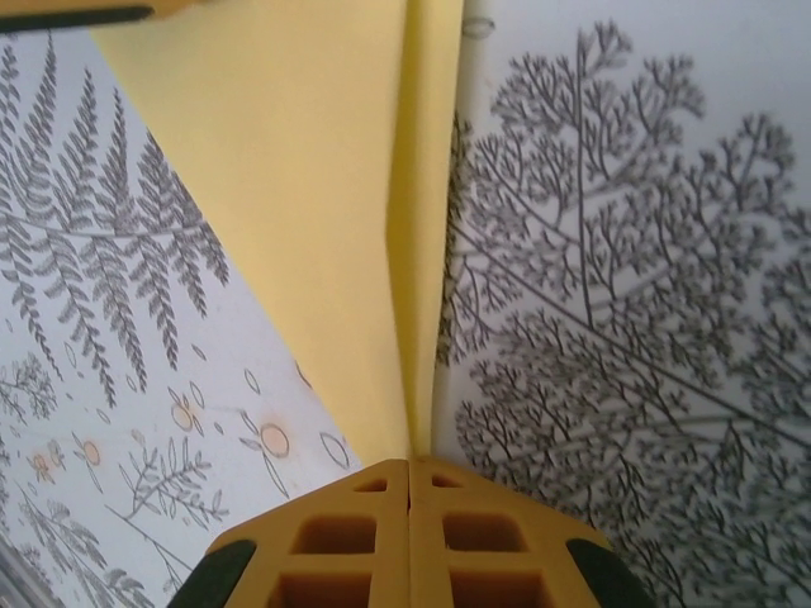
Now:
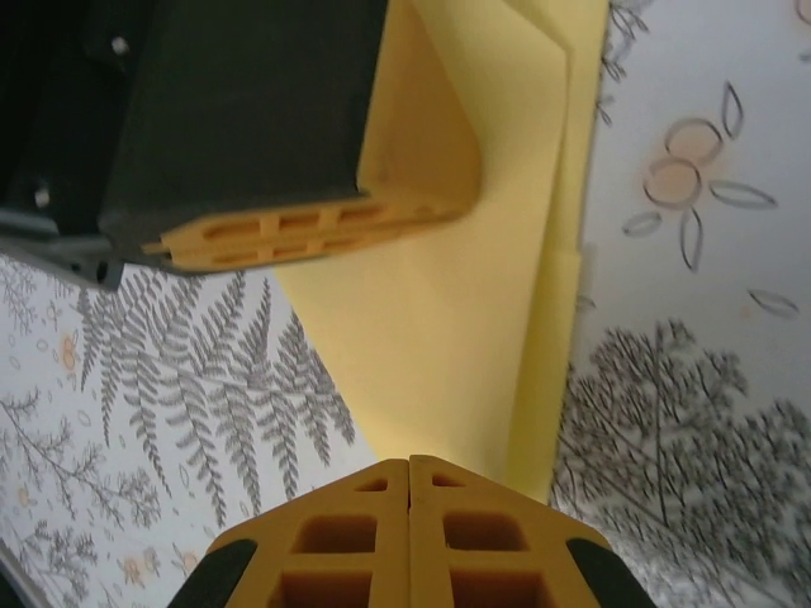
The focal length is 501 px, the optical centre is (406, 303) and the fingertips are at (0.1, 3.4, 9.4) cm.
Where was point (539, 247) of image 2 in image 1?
out of view
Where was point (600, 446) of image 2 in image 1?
[506, 232]
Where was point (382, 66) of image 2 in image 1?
out of view
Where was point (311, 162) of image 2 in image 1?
out of view
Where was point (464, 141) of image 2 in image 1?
out of view
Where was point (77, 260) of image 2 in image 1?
out of view
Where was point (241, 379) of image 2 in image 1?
[108, 226]
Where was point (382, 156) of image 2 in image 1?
out of view
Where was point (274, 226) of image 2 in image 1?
out of view
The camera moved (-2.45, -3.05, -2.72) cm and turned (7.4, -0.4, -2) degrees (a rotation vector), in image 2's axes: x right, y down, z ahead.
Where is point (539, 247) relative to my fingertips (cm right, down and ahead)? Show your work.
In image 1: out of view, so can't triangulate
Depth ≈ 10.7 cm
Right of the camera = (x − centre x) × depth ÷ focal length = (539 − 406) × 10.7 ÷ 501 = 2.8 cm
Down from the camera = (y − centre y) × depth ÷ focal length = (247 − 303) × 10.7 ÷ 501 = -1.2 cm
Offset = (right, down, depth) − fingertips = (2.8, -1.2, 10.7) − (0.1, 3.4, 9.4) = (2.7, -4.6, 1.3) cm
Would closing now pinch that exact spot? no
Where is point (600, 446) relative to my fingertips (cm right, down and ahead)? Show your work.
In image 1: (506, 232)
Lens distortion: small
Without the rotation = (506, 232) rotated by (-7.4, 0.4, 2) degrees = (510, 301)
Shift in y = 301 − 446 = -145 px
Pixels from centre = 301 − 303 = -2 px
Depth = (focal length × move down − pixels from centre × move ahead) ÷ shift = (501 × (-3.05) − (-2) × (-2.72)) ÷ (-145) = (-1528.05 − 5.44) ÷ (-145) = -1533.49 ÷ (-145) = 10.6 cm
Right of the camera = (x − centre x) × depth ÷ focal length = (600 − 406) × 10.6 ÷ 501 = 4.1 cm
Down from the camera = (y − centre y) × depth ÷ focal length = (446 − 303) × 10.6 ÷ 501 = 3.0 cm
Offset = (right, down, depth) − fingertips = (4.1, 3.0, 10.6) − (0.1, 3.4, 9.4) = (4.0, -0.4, 1.2) cm
Would closing now pinch that exact spot? maybe
